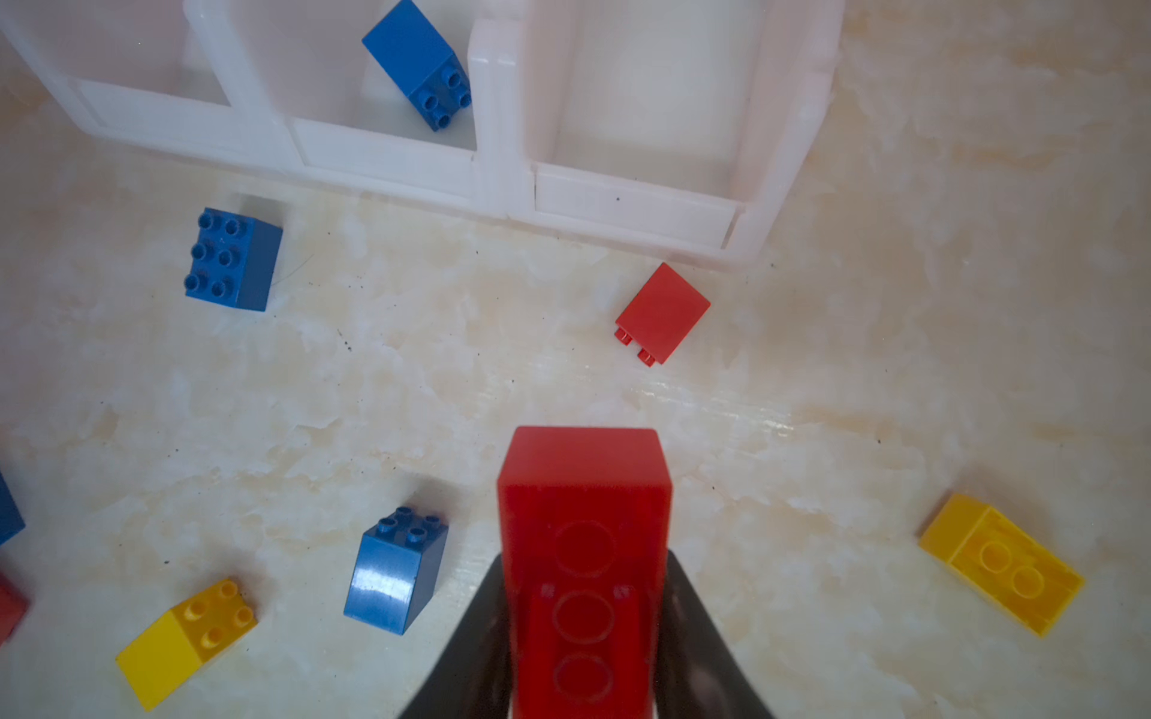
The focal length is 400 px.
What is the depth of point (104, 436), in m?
0.245
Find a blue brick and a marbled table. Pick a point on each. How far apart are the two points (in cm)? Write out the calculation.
Blue brick: pixel (419, 61), depth ~ 19.8 cm
Marbled table: pixel (934, 279), depth ~ 20.8 cm
Gap in the image plane ~ 28.0 cm
Depth gap = 20.8 - 19.8 = 1.0 cm
Distance = sqrt(gap in the image plane**2 + depth gap**2) = sqrt(28.0**2 + 1.0**2) = 28.0 cm
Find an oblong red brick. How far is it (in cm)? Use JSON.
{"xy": [584, 492], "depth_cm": 6.9}
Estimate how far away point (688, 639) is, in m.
0.067
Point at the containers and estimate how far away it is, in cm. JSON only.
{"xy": [629, 203], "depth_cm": 18.1}
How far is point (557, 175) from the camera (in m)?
0.179
